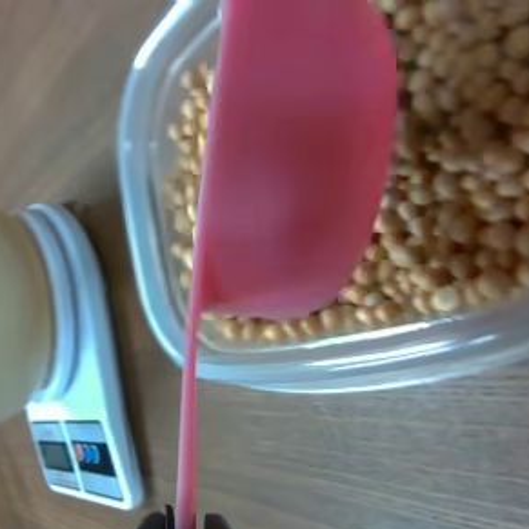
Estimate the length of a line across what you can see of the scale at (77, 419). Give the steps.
Actual span ≈ 21.5 cm
Opposite edges: (37, 204), (94, 502)
Span in pixels = √((94 − 37)² + (502 − 204)²) = 303 px
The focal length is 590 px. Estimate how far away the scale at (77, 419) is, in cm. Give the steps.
Distance = focal length × actual span ÷ span in pixels = 590 × 21.5 ÷ 303 = 41.9 cm
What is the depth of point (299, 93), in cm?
10.4
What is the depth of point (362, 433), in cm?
23.2
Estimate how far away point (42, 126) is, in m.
0.47
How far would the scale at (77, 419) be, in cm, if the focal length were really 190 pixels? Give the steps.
Distance = focal length × actual span ÷ span in pixels = 190 × 21.5 ÷ 303 = 13.5 cm
